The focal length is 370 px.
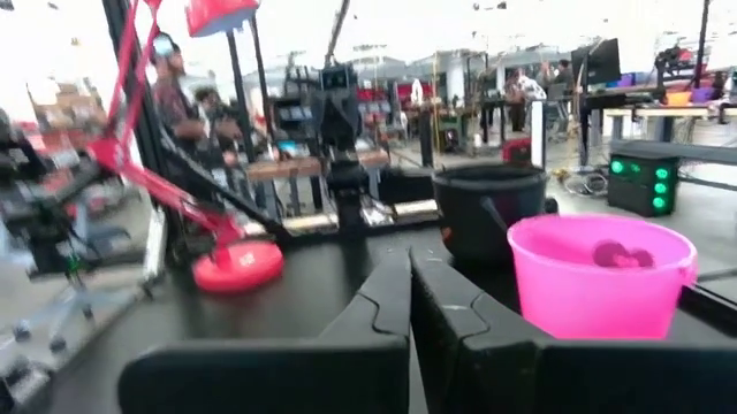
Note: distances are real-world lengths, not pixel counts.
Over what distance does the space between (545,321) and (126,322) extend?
0.53 meters

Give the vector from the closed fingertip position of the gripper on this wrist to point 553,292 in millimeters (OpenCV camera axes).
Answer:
(148, 56, 208)

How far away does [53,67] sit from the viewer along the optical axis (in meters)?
2.11

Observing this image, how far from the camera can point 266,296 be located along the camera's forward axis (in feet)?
1.80

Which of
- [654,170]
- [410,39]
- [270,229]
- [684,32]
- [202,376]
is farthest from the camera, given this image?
[410,39]

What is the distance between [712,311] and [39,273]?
1059 mm

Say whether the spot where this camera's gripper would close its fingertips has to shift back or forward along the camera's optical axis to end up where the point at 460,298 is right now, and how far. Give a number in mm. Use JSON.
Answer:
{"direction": "back", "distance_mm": 35}

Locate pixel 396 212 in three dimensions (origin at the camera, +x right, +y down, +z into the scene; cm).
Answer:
(6.5, 1.6, 83.2)

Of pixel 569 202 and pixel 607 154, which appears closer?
pixel 569 202

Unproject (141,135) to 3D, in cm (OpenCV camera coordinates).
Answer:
(-41.6, -12.9, 68.4)

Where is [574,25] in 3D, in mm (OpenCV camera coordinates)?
(2716, -2353, 4867)

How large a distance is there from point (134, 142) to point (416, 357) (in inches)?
25.16

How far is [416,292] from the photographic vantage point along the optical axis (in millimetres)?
86

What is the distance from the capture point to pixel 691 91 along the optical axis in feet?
9.60

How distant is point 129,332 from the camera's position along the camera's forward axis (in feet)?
1.59

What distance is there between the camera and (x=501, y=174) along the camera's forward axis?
2.145 ft

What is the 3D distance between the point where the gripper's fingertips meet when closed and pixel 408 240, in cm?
61.1

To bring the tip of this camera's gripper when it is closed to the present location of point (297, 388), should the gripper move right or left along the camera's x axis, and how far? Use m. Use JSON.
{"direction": "left", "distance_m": 0.017}

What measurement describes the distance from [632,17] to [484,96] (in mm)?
1803

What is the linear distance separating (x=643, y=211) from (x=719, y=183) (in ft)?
1.91

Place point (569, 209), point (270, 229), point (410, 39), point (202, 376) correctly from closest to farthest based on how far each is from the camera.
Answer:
point (202, 376) → point (270, 229) → point (569, 209) → point (410, 39)

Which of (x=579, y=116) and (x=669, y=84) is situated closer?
(x=669, y=84)

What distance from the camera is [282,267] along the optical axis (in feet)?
2.11

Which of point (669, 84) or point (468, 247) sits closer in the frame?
point (468, 247)

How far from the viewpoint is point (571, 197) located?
3730 mm

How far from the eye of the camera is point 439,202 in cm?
58.2

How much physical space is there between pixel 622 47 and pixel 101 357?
5455 millimetres
